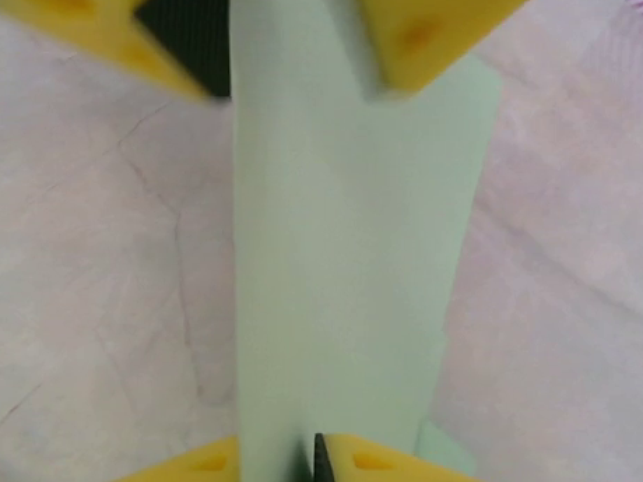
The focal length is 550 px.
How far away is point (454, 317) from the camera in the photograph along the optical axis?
0.184 meters

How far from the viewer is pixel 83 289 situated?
14.2 centimetres

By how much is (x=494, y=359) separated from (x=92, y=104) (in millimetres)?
160

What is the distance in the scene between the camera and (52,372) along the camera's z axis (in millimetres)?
126

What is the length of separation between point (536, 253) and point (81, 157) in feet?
0.560

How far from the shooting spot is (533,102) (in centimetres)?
30.4

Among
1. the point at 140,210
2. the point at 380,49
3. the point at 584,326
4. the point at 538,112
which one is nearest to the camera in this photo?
the point at 380,49

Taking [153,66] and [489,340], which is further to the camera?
[489,340]

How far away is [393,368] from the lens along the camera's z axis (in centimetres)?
15.3

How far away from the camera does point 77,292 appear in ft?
0.463

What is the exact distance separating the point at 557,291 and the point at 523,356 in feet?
0.130

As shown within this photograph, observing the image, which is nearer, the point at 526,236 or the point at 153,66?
the point at 153,66

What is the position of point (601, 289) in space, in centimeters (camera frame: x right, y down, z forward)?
(10.9, 1.9, 22.1)

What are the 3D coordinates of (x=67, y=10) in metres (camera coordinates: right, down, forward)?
(-0.034, -0.031, 0.071)

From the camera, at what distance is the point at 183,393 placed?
13.5 centimetres

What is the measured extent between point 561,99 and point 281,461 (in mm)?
293

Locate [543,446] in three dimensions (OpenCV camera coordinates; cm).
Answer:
(6.5, 6.0, 16.3)

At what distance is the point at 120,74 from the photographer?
203 millimetres

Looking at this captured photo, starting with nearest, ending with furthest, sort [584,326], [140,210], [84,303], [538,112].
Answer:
1. [84,303]
2. [140,210]
3. [584,326]
4. [538,112]

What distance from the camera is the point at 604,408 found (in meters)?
0.181

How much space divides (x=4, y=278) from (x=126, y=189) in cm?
4.7

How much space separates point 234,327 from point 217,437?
3.2 centimetres

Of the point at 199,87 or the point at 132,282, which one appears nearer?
the point at 199,87
